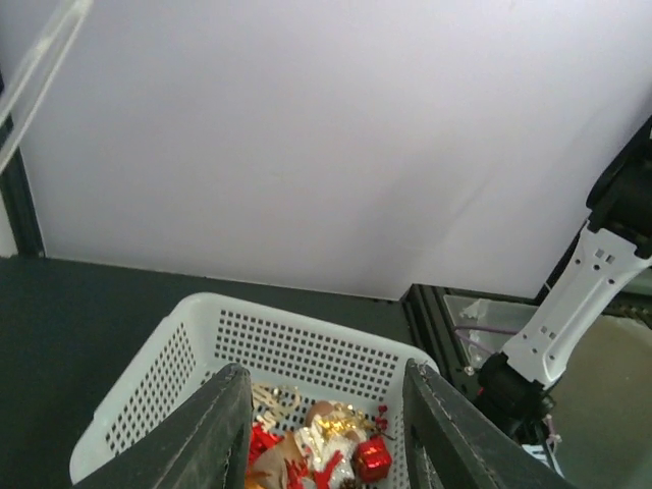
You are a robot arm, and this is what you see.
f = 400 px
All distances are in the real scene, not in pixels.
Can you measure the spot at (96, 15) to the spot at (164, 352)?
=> 46.3 cm.
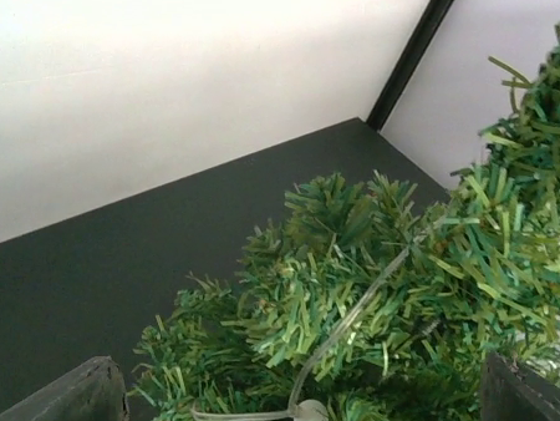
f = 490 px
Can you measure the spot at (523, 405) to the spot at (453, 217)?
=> 8.7 cm.
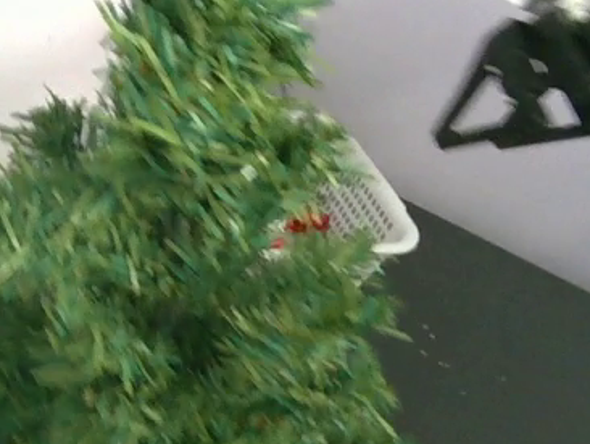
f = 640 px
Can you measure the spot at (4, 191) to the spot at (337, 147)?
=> 12.6 cm.
